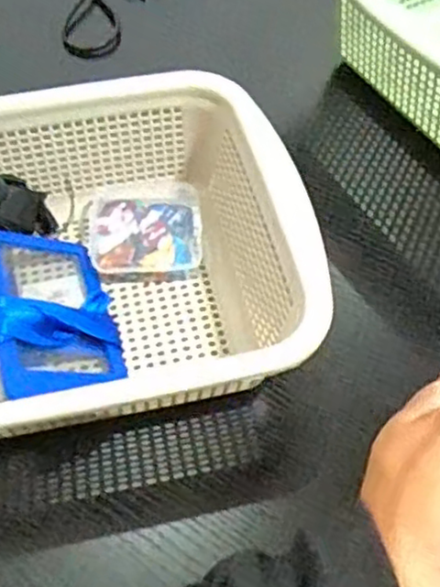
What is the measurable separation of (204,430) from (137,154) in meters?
0.173

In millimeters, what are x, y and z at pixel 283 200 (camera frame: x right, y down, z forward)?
(31, -47, 346)

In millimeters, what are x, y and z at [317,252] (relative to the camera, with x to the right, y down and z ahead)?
(45, -20, 329)

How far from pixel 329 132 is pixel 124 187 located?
0.620ft

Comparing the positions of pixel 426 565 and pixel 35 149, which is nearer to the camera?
pixel 426 565

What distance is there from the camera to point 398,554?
0.223 metres

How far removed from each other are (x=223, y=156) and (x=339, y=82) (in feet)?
0.559

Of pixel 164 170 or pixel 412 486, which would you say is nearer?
pixel 412 486

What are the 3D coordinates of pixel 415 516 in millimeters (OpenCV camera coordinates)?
(60, 69, 227)

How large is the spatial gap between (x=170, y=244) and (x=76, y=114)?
9.4cm

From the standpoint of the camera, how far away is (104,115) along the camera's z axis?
1.307 ft

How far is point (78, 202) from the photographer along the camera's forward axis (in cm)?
42.7

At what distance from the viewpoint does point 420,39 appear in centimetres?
37.5

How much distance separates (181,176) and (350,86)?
0.554ft

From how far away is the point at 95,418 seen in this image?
33.8cm

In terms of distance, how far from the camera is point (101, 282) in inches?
15.65

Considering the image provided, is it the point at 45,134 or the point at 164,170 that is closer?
the point at 45,134

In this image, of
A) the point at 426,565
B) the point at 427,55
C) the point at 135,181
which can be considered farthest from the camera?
the point at 135,181

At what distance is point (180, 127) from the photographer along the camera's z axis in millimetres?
414

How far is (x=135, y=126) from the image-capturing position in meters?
0.408

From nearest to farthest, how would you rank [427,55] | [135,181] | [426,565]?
[426,565] → [427,55] → [135,181]

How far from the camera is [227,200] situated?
41.6cm

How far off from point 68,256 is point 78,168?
56 millimetres
